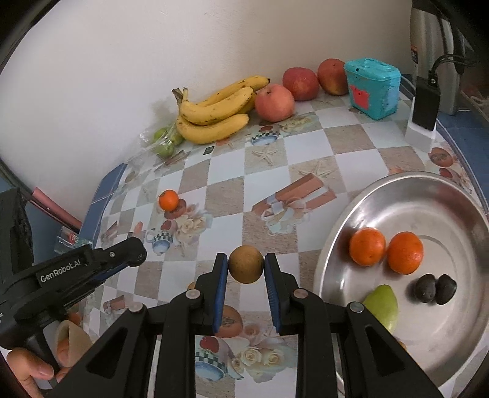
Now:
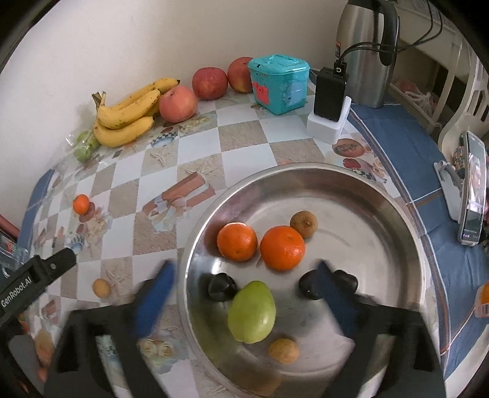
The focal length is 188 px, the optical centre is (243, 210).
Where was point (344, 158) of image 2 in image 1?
[439, 168]
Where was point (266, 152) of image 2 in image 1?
[377, 158]
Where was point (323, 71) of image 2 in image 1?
[421, 81]
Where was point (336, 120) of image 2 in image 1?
[431, 129]
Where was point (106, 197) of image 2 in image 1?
[201, 194]
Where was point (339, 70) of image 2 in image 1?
[434, 82]
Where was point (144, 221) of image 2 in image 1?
[255, 222]
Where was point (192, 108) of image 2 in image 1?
[291, 108]
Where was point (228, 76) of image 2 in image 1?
[319, 77]
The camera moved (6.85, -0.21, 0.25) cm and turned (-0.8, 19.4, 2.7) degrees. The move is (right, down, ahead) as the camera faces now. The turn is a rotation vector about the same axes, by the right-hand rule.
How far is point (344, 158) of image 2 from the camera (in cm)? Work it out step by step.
Match in image 1: (439, 168)
Lens distortion: too large to triangulate
Estimated depth ≈ 22.1 cm
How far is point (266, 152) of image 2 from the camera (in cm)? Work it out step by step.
Match in image 1: (377, 158)
Lens distortion: too large to triangulate
Estimated depth ≈ 24.0 cm
